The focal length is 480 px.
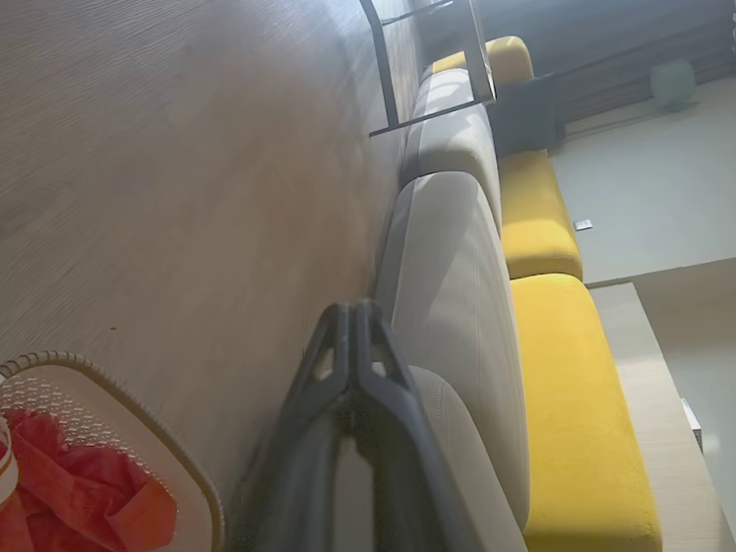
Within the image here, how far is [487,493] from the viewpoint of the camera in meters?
0.73

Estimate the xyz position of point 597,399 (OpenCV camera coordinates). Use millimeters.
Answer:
(729, 393, 1554)

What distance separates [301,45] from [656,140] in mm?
2743

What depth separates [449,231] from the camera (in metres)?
1.45

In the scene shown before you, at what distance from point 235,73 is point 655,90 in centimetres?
348.7

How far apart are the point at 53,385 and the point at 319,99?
113.8 cm

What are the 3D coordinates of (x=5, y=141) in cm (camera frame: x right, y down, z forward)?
(-40.1, -14.9, 51.4)

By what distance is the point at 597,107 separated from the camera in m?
3.59

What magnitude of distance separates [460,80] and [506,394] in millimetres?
1866

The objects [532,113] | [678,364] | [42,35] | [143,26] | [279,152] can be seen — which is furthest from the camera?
[532,113]

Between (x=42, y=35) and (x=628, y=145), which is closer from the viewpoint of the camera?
(x=42, y=35)

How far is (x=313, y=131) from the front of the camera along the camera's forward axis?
1273 mm

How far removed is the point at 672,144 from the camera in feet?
9.87

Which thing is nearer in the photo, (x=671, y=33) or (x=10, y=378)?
(x=10, y=378)

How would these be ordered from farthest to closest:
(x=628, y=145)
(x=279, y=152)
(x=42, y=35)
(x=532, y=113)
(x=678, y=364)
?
(x=628, y=145) > (x=532, y=113) > (x=678, y=364) > (x=279, y=152) > (x=42, y=35)

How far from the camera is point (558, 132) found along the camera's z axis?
3162mm

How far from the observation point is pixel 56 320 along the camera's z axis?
53.4 centimetres

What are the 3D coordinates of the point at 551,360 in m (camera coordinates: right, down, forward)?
(0.622, 0.286, 1.661)

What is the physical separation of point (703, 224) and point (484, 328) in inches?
73.32

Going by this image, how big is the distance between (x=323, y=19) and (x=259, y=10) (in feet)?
1.46

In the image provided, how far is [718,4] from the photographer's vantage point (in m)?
3.08

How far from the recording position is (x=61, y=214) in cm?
56.3

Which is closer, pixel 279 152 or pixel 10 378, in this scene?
pixel 10 378
